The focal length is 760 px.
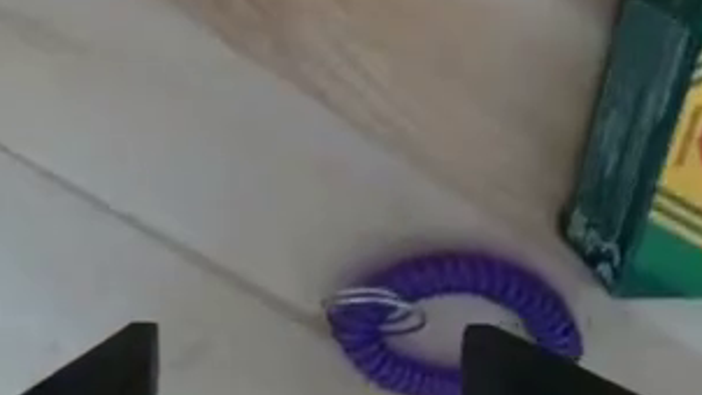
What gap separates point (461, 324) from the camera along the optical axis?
188 millimetres

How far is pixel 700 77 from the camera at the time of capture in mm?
135

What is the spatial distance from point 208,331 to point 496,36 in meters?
0.093

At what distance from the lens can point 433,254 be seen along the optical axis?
0.179 meters

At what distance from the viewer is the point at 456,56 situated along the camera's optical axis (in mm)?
156

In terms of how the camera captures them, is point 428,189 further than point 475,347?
Yes

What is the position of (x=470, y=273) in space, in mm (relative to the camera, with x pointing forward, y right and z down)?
(179, 27, 17)

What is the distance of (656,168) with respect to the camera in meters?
0.142

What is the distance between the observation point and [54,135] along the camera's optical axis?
151 millimetres

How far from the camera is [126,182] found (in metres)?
0.158

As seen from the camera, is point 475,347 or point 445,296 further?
point 445,296

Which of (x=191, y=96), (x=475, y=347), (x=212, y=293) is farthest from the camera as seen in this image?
(x=212, y=293)

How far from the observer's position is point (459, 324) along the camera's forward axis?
7.42 inches

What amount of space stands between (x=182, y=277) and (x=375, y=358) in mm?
52

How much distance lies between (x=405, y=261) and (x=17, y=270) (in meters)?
0.089

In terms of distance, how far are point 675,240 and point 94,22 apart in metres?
0.117

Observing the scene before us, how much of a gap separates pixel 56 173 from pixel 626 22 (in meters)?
0.116

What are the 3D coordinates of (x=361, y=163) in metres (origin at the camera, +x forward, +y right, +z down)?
(0.165, 0.002, -0.007)

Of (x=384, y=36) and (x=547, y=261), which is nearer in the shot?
(x=384, y=36)

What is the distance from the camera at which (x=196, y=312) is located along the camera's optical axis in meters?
0.177

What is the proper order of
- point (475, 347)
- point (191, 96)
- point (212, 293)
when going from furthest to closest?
point (212, 293) → point (191, 96) → point (475, 347)

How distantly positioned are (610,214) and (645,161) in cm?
1.6

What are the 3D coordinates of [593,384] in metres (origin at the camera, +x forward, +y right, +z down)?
(0.087, 0.026, 0.021)
